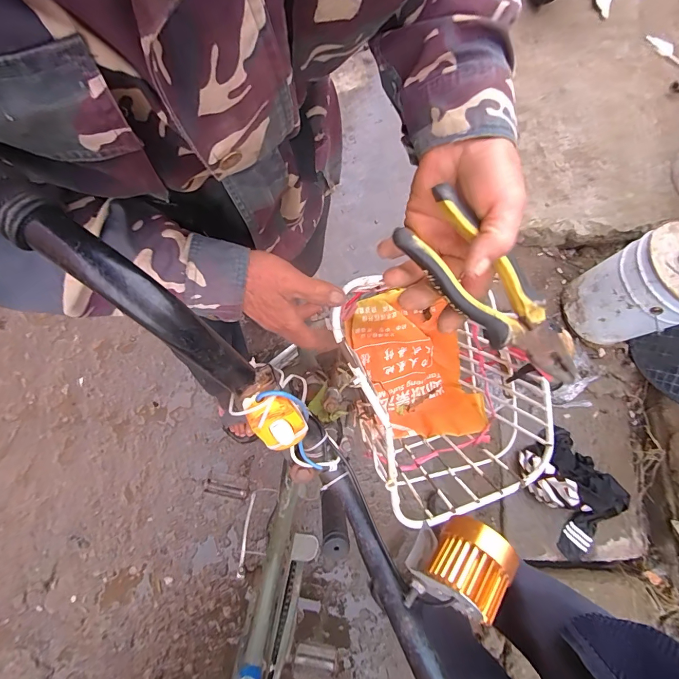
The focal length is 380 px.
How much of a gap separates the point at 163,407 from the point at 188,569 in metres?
0.481

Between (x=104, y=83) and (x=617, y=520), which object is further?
(x=617, y=520)

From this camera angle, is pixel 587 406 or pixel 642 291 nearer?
pixel 642 291

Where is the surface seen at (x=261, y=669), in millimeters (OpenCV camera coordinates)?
(-144, 606, 689)

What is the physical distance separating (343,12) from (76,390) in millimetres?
1335

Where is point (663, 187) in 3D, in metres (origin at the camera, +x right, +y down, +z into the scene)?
(1.188, -0.557, 1.377)

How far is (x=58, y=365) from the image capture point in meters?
1.207

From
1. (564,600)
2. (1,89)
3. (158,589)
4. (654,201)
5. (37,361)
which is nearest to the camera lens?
(1,89)

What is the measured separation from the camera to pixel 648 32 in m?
1.589

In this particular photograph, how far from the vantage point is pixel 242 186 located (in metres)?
0.391

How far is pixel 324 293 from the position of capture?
37.6 cm

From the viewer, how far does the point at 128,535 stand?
109.4 centimetres

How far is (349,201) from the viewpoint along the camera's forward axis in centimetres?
148.6

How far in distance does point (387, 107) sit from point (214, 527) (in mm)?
1665

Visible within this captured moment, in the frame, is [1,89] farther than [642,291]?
No

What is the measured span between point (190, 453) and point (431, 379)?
0.833m

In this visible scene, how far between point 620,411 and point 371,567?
1414 millimetres

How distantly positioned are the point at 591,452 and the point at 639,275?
599mm

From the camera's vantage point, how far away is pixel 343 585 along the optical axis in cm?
108.6

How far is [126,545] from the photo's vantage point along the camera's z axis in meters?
1.087

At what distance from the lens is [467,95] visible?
0.911ft

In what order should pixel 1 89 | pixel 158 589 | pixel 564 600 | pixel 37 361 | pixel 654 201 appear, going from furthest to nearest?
pixel 654 201 → pixel 37 361 → pixel 158 589 → pixel 564 600 → pixel 1 89

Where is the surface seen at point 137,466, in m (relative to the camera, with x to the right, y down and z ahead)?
(-0.617, 0.389, 1.149)
